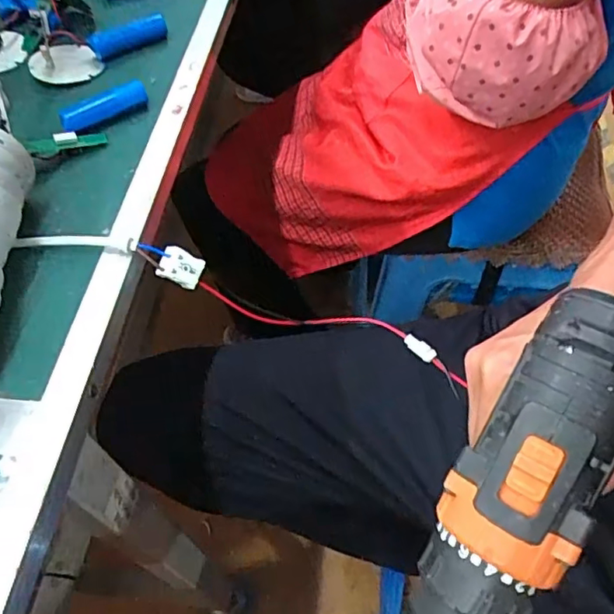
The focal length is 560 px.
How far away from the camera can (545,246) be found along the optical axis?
680 millimetres

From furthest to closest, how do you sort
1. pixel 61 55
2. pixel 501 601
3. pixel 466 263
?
pixel 466 263, pixel 61 55, pixel 501 601

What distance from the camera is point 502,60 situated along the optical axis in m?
0.401

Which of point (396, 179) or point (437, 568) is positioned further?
point (396, 179)

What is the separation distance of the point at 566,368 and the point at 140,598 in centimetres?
83.6

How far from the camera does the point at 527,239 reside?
0.678 metres

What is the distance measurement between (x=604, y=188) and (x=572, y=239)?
67 millimetres

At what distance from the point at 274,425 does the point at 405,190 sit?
286mm

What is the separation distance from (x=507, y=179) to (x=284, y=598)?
750 mm

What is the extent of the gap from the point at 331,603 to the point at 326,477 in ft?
1.809

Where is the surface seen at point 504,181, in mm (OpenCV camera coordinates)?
(205, -130, 578)

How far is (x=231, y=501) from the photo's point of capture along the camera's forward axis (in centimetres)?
49.8

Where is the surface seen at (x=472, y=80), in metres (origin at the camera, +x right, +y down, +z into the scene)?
(0.126, -0.172, 0.424)

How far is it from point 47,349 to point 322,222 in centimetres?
40.9

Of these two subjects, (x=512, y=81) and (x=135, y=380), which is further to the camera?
(x=135, y=380)

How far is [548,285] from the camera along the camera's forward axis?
2.339 ft

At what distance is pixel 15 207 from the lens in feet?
1.129

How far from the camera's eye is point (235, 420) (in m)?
0.457

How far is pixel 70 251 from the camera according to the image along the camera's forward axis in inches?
14.21

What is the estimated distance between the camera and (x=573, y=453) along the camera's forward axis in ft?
0.680

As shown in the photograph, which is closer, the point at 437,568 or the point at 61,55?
the point at 437,568

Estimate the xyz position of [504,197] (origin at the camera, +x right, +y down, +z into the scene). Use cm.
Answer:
(21.1, -11.7, 59.6)

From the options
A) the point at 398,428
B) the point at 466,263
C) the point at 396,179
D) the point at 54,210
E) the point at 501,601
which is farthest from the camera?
the point at 466,263
